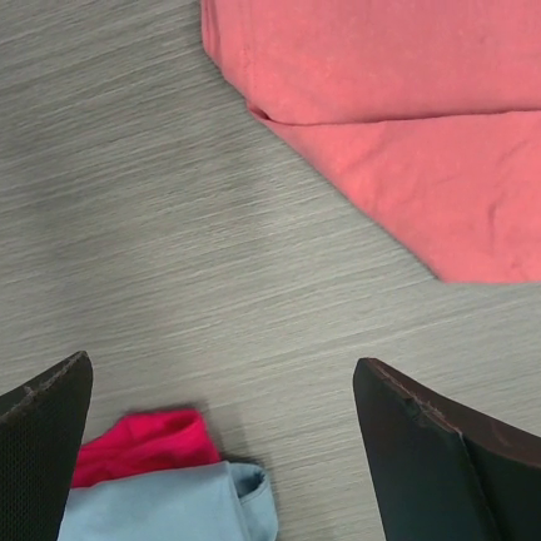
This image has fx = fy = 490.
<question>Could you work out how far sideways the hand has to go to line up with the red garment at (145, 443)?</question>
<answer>Best guess: 2.6 in left.</answer>
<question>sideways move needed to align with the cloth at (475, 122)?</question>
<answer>About 6.3 in right, I think.</answer>
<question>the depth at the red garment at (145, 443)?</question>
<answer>Its depth is about 14.7 in.</answer>
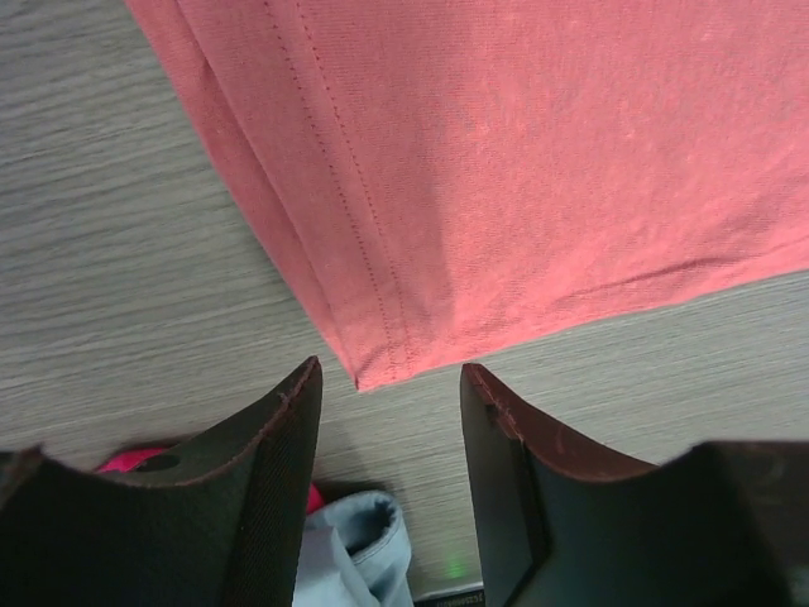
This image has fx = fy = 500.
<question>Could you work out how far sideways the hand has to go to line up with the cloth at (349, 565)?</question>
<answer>Best guess: 0.8 in left.</answer>
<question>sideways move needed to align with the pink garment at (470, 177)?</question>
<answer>About 0.8 in right, I think.</answer>
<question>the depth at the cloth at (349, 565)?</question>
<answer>Its depth is about 8.1 in.</answer>
